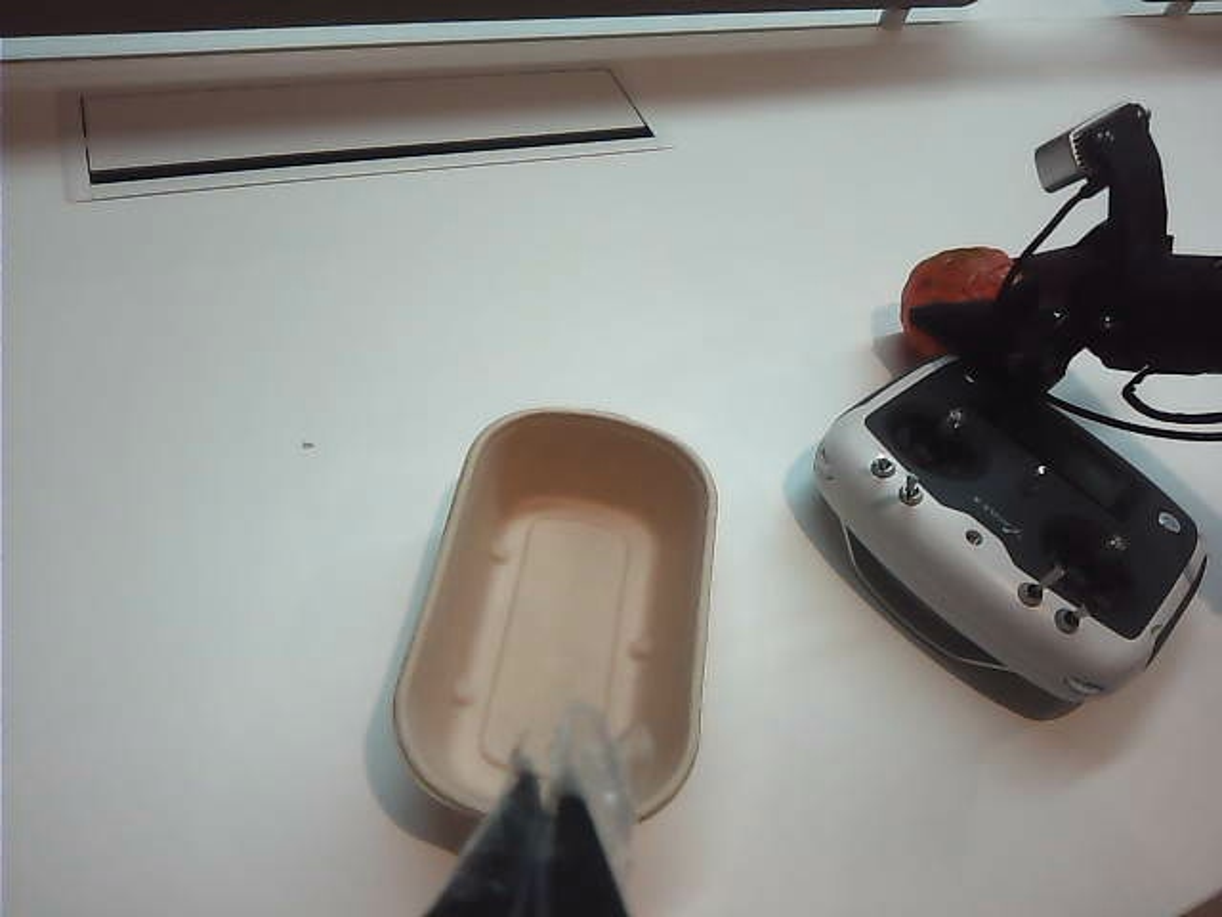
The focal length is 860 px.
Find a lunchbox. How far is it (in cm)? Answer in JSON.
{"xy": [705, 554], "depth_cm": 37.4}
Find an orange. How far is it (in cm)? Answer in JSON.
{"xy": [951, 287], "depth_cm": 49.6}
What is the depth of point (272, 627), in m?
0.37
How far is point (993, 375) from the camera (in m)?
0.47
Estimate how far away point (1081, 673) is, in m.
0.37
